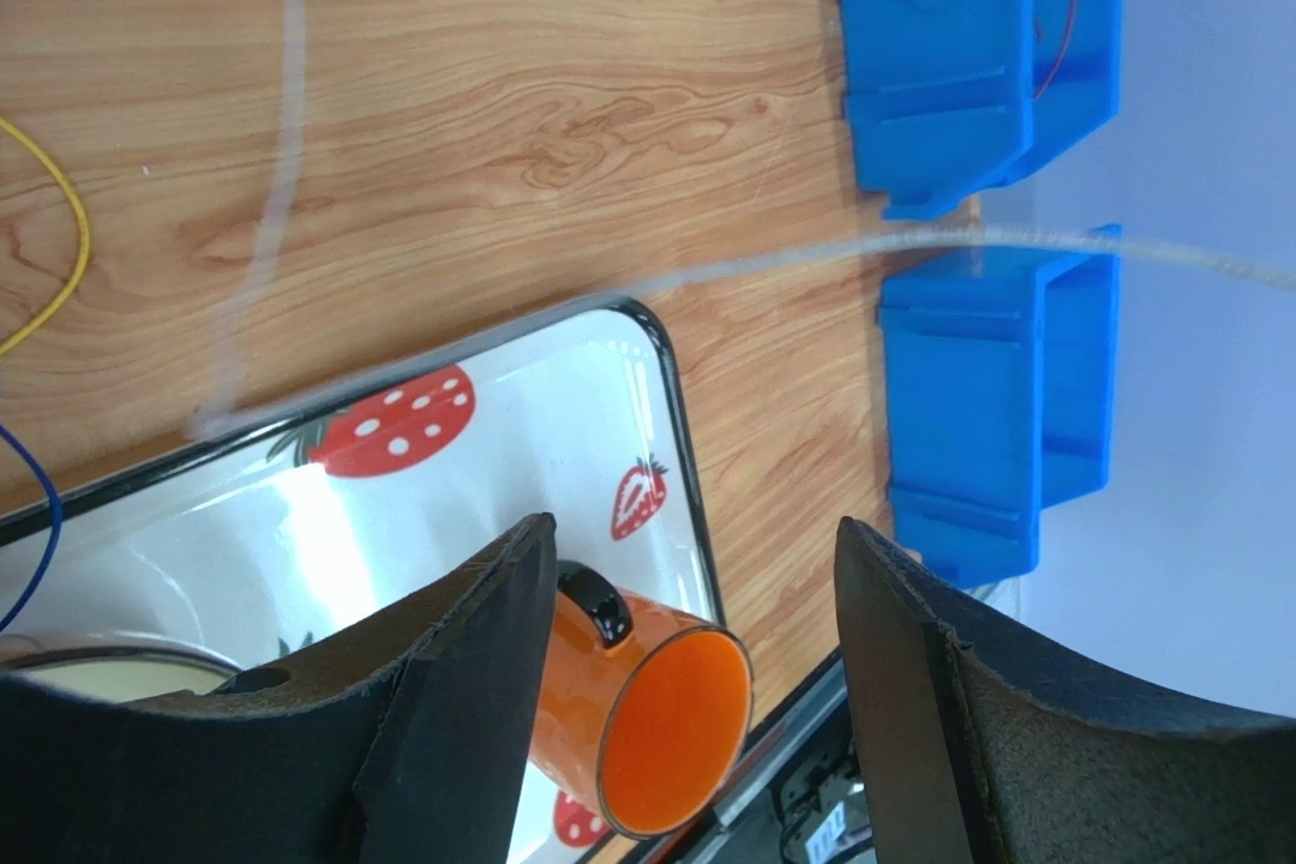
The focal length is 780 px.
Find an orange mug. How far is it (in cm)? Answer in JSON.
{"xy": [642, 721], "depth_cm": 36.0}
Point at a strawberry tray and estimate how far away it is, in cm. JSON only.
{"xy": [252, 541], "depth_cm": 26.3}
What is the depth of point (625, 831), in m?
0.298
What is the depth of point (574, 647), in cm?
30.8
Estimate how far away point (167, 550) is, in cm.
24.4
